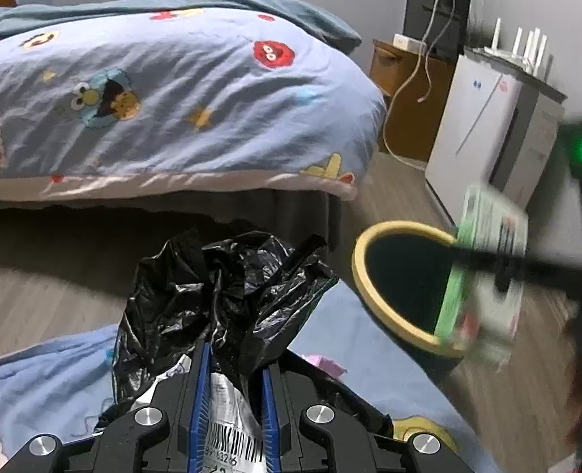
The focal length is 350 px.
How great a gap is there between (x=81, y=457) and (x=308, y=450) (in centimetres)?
5.1

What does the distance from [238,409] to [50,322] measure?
2.124 ft

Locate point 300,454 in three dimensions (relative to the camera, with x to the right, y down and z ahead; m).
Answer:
(0.004, 0.046, 0.064)

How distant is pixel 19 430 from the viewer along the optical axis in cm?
18.9

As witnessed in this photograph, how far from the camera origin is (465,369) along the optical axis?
64.3cm

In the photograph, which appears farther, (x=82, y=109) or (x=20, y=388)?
(x=82, y=109)

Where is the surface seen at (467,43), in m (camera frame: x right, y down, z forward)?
(0.757, -0.795, 1.148)

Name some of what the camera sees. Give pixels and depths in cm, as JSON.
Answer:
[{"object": "crumpled black plastic bag", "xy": [219, 297], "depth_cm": 12.9}, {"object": "blue cartoon quilt", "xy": [100, 88], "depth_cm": 52.8}, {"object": "white appliance", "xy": [479, 133], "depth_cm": 95.4}, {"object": "blue cartoon bedspread", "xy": [49, 399], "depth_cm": 22.2}, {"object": "bin", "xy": [400, 286], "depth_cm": 57.1}, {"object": "wooden cabinet", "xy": [413, 120], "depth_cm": 141.4}]

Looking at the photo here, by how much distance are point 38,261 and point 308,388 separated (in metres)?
0.834

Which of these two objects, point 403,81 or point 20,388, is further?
point 403,81

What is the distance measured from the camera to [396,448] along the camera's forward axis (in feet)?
0.226

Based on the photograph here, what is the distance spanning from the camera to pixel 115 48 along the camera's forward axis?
52.8 centimetres

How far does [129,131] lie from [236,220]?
258mm

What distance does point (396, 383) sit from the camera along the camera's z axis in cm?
31.5

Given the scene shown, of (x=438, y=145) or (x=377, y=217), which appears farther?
(x=438, y=145)

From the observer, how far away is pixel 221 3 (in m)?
0.680

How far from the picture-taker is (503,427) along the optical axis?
0.524 metres

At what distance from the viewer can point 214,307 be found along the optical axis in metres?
0.127
